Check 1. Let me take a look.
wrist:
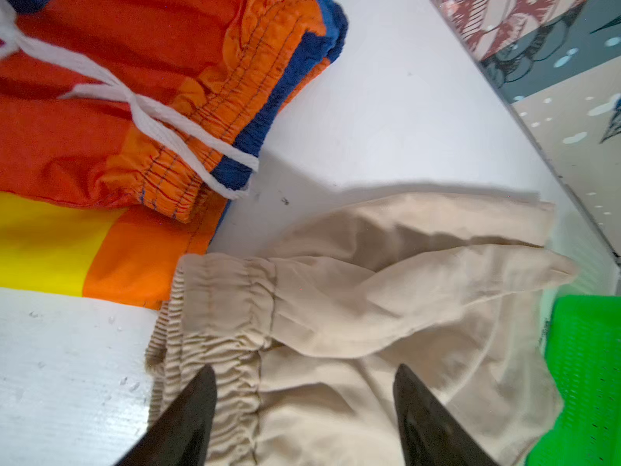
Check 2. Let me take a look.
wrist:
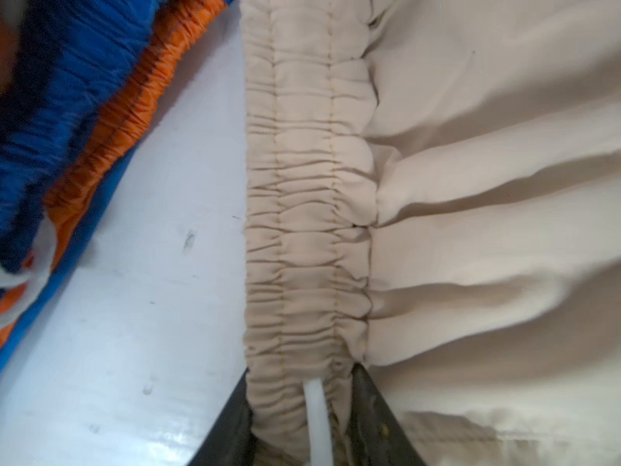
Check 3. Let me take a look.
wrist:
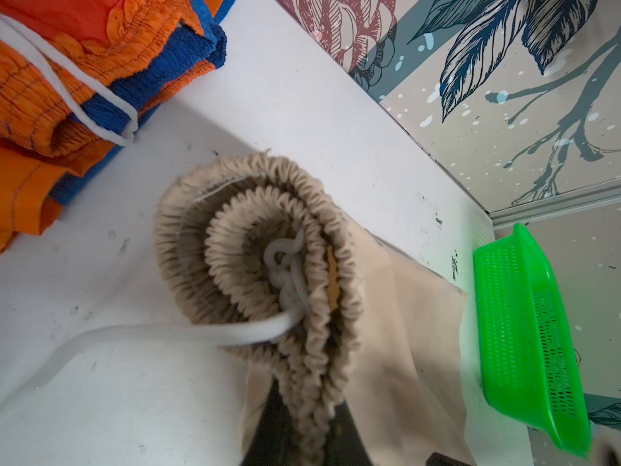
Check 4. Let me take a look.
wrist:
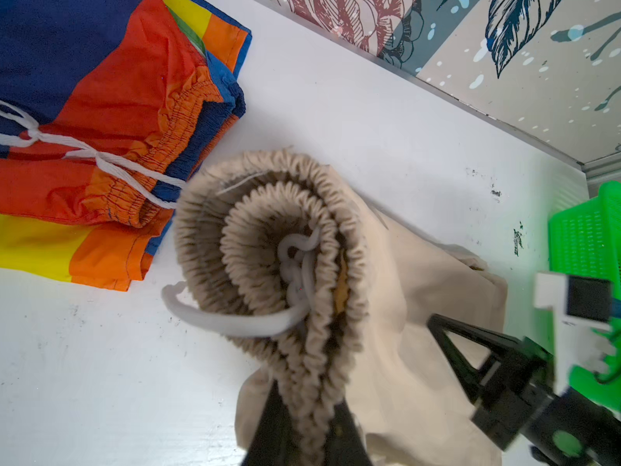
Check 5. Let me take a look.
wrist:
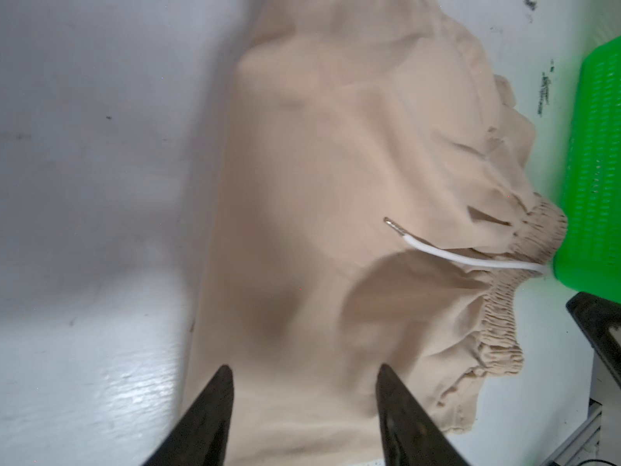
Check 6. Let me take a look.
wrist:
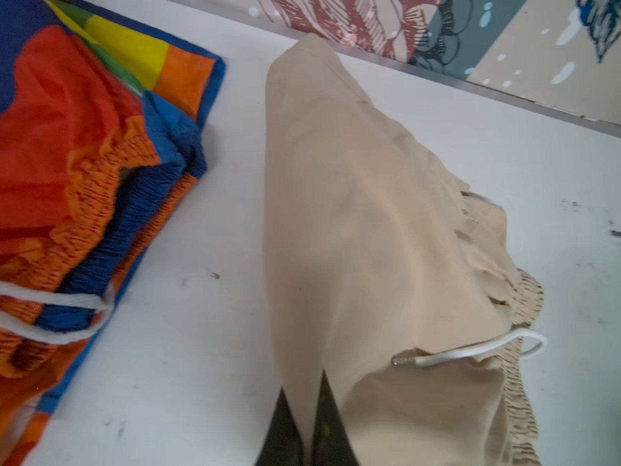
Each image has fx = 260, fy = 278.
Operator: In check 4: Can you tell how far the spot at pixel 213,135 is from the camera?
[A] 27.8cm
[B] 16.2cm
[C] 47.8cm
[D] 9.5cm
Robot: [A] 27.8cm
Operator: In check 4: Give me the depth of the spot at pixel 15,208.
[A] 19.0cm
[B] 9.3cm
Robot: [A] 19.0cm
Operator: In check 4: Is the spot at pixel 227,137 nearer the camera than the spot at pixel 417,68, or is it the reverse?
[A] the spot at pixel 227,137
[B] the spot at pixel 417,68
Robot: [A] the spot at pixel 227,137
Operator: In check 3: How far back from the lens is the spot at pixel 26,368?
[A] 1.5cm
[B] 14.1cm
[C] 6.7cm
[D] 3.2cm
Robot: [B] 14.1cm
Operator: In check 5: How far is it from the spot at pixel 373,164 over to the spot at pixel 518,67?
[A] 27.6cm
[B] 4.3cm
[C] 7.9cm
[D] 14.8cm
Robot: [A] 27.6cm
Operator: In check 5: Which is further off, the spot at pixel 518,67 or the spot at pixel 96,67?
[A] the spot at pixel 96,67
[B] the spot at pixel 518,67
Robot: [B] the spot at pixel 518,67
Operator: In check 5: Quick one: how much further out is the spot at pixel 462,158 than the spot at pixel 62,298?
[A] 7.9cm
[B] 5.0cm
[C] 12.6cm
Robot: [B] 5.0cm
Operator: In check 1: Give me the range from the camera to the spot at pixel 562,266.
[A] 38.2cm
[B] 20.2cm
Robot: [A] 38.2cm
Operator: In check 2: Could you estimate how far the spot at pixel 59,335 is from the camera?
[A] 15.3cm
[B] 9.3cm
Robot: [B] 9.3cm
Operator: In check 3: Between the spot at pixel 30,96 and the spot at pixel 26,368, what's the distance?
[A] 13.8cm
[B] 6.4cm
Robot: [A] 13.8cm
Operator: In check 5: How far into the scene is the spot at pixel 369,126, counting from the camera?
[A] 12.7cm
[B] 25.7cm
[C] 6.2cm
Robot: [A] 12.7cm
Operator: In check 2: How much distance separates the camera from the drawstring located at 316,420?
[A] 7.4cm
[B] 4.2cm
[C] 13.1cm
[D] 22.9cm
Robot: [A] 7.4cm
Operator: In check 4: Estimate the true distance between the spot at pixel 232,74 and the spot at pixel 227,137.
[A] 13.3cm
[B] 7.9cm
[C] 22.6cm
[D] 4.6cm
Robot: [B] 7.9cm
